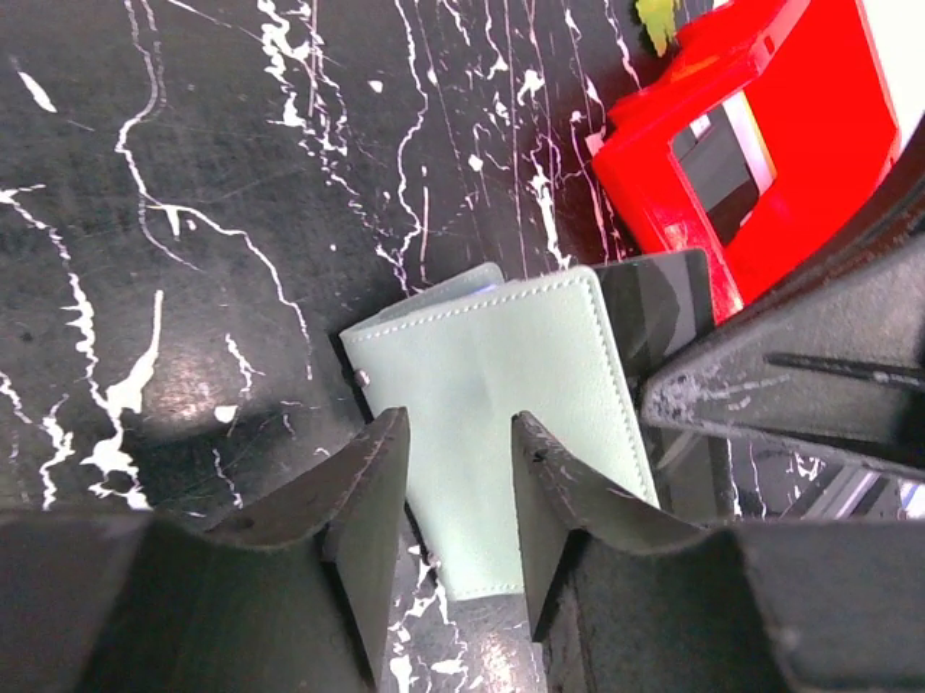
How far away along the pointing direction is the pale grey-green pouch at (480, 350) from the gripper fingertips?
Answer:
1 inch
